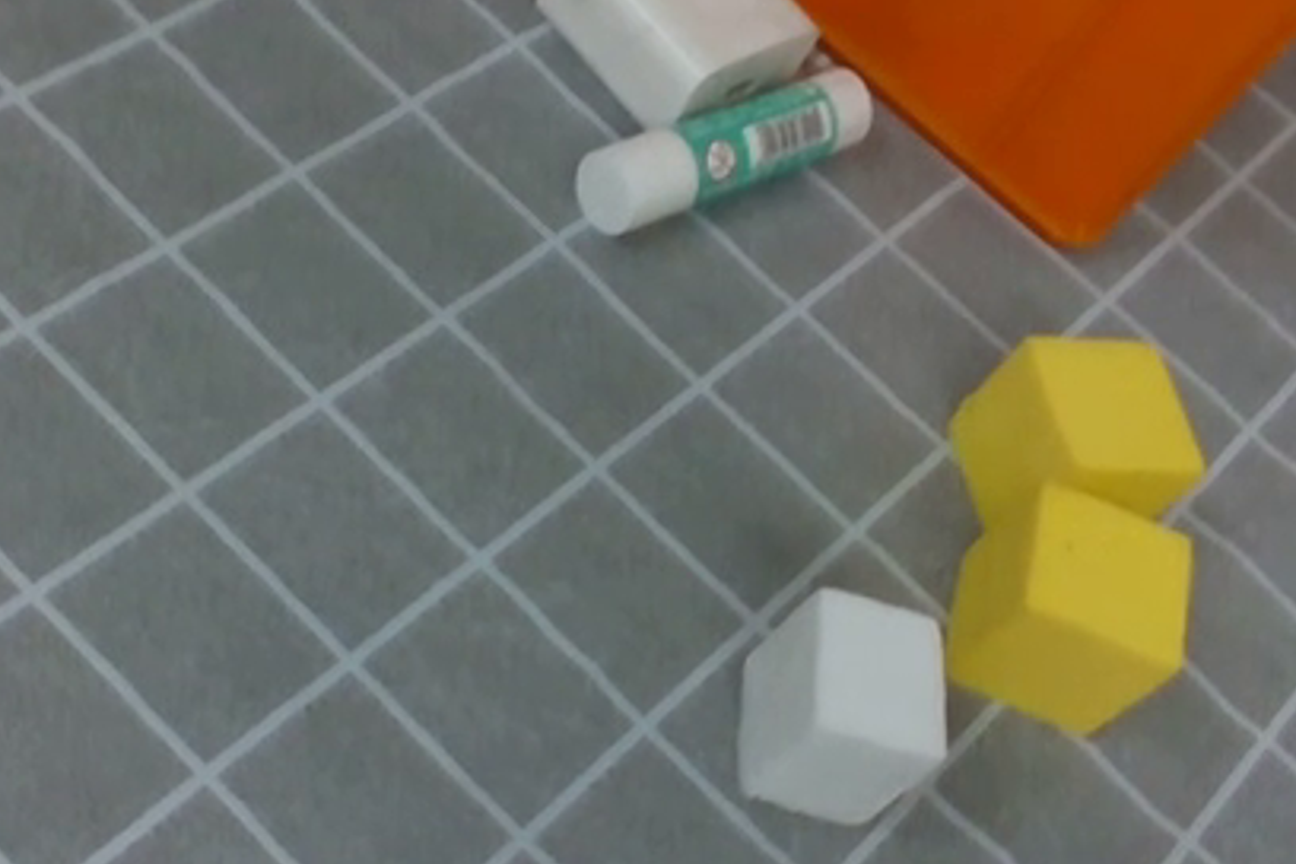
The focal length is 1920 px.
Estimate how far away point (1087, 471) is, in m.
0.41
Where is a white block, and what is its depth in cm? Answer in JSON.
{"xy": [843, 697], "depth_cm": 35.7}
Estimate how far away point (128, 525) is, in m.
0.37
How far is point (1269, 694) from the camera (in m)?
0.44
